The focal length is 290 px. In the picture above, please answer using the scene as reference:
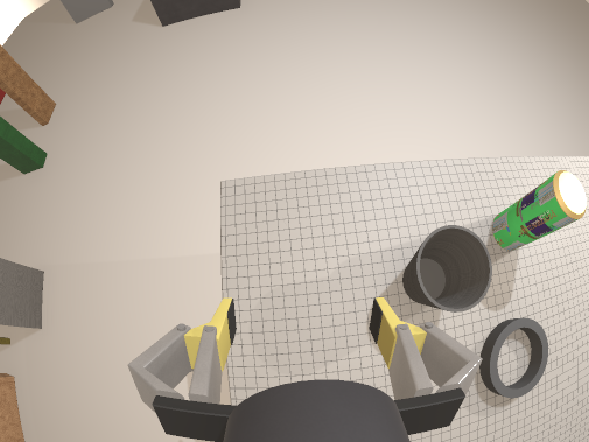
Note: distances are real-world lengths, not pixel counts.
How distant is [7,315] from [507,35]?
322.0 cm

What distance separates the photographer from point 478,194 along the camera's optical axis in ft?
1.11

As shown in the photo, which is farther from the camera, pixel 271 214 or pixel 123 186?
pixel 123 186

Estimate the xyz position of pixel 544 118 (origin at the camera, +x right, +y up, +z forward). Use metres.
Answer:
(1.363, 0.559, 1.113)

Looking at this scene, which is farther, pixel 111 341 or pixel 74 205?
pixel 74 205

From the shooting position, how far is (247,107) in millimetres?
1209

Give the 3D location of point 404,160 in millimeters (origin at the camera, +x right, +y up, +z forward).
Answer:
(430, 237, 1074)

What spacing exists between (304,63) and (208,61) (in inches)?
20.50

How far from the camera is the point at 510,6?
150.4 cm

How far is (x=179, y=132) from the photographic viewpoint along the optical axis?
1.20 meters

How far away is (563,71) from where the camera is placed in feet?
4.07

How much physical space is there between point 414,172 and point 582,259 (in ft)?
1.05

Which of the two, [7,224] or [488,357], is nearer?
[488,357]

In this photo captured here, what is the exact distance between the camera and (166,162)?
45.29 inches

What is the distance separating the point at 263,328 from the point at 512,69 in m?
1.92

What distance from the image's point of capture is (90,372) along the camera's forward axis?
0.88 meters

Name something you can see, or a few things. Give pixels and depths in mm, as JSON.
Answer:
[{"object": "cup", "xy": [449, 271], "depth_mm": 297}, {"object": "can", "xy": [540, 211], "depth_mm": 223}]

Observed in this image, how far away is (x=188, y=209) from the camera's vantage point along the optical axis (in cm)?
107.1
